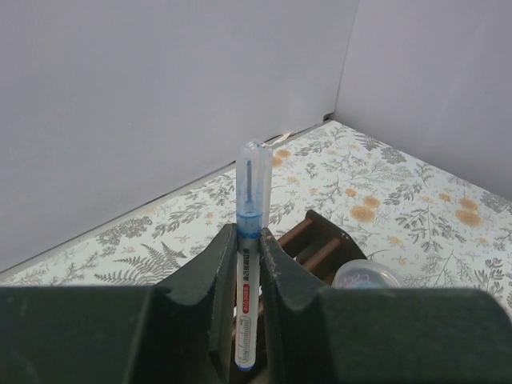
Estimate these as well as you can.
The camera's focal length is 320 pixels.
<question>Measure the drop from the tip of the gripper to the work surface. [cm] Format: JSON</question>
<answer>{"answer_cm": 24.1}</answer>
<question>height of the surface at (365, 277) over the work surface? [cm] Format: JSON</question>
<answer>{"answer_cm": 12.7}</answer>
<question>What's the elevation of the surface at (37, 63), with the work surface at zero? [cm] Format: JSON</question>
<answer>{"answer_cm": 23.2}</answer>
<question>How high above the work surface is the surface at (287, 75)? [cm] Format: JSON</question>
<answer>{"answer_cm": 12.8}</answer>
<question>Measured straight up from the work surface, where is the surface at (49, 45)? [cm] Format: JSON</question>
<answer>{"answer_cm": 24.8}</answer>
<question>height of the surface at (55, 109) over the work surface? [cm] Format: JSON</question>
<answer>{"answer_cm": 17.6}</answer>
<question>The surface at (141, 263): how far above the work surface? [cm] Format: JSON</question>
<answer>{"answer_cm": 0.0}</answer>
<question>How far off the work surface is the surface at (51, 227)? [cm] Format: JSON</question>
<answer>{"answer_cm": 1.6}</answer>
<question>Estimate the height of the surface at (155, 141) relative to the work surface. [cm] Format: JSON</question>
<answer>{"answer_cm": 8.6}</answer>
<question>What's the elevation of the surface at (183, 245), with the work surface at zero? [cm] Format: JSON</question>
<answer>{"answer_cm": 0.0}</answer>
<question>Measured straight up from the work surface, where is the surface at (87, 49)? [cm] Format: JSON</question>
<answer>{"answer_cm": 23.7}</answer>
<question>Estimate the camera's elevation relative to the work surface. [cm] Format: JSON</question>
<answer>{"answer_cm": 35.1}</answer>
